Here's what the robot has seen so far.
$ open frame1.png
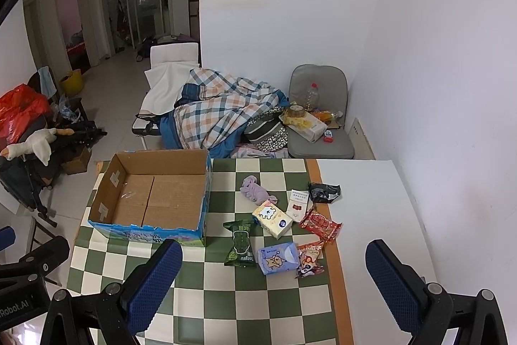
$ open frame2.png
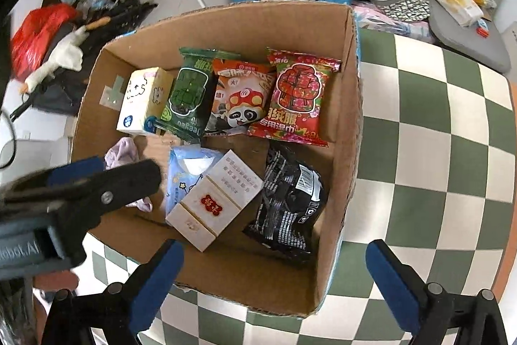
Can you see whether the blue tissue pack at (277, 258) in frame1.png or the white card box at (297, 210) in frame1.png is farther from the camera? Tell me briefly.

My answer is the white card box.

